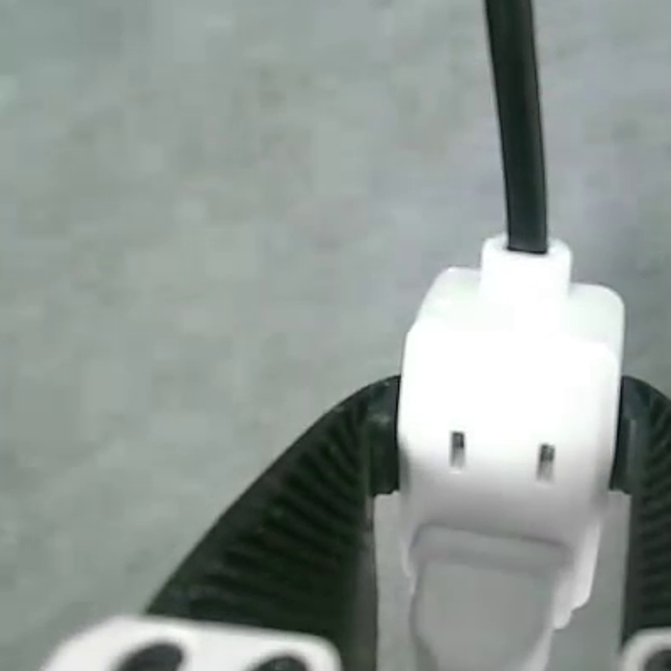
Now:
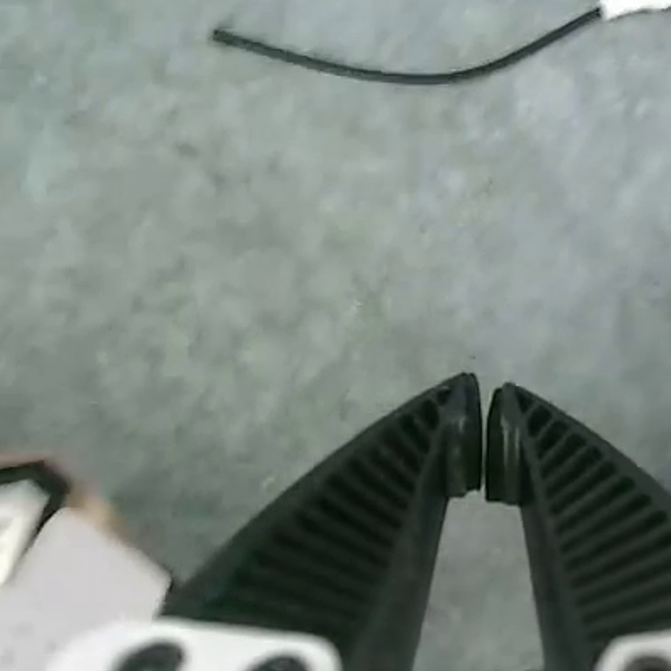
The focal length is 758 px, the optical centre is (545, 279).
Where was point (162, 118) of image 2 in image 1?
out of view
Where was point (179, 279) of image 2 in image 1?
out of view
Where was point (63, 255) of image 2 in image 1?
out of view
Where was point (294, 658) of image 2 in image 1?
on the gripper
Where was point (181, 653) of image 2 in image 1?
on the gripper
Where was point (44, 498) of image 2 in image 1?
out of view
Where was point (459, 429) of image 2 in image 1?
on the gripper
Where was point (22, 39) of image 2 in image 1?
out of view
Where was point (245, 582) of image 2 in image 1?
on the gripper
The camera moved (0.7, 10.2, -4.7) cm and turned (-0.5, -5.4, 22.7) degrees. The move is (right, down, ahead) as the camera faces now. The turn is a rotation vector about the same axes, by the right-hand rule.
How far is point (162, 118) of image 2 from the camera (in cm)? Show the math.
Match in image 1: out of view, so can't triangulate
Depth by eye ≈ 23.4 cm
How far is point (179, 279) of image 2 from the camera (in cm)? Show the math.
Match in image 1: out of view, so can't triangulate
Depth by eye ≈ 24.5 cm
